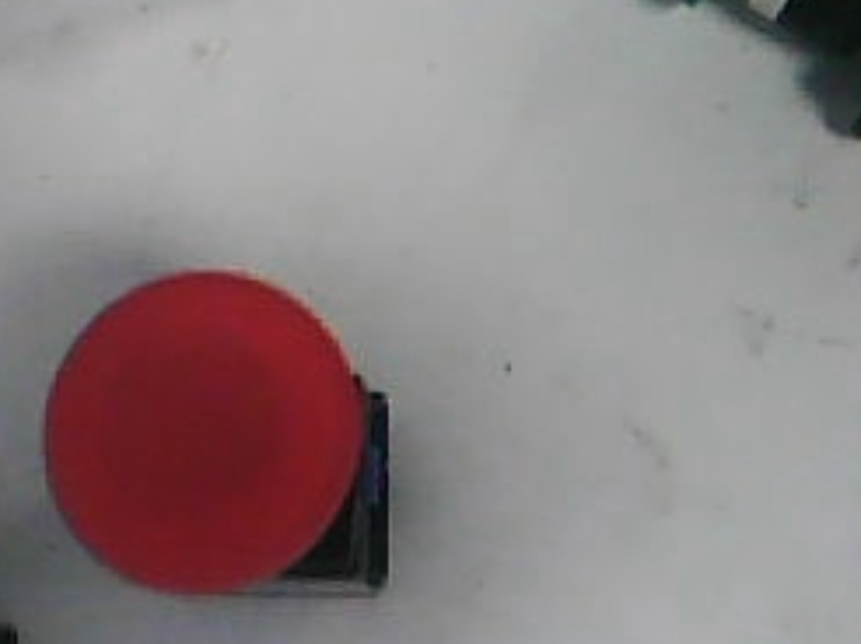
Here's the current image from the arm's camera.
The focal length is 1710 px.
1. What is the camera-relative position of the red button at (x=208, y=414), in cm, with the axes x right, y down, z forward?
[-2.2, 1.7, 20.1]
